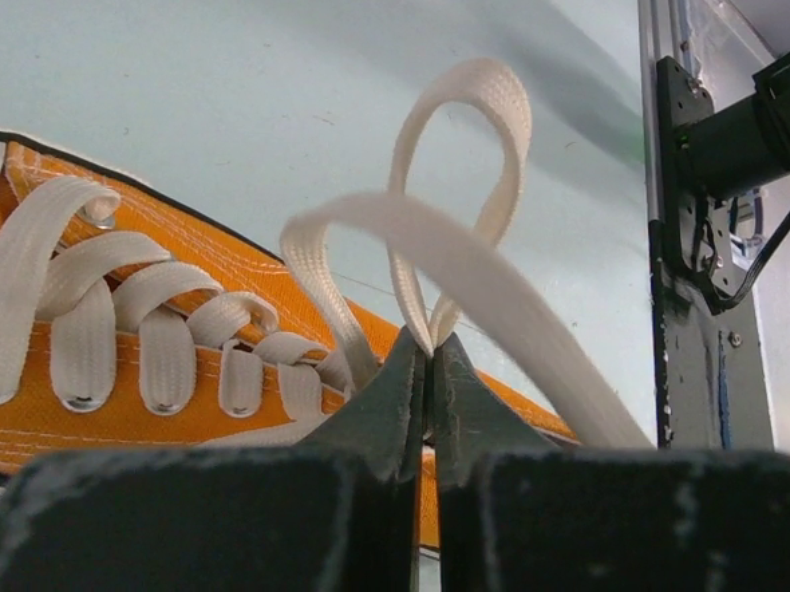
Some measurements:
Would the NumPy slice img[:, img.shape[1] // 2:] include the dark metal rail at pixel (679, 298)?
yes
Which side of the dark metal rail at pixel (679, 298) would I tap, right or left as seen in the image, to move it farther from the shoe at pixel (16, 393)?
left
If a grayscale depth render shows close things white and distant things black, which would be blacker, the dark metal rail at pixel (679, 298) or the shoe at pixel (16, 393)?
the dark metal rail
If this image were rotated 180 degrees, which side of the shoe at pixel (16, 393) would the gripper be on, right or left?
left
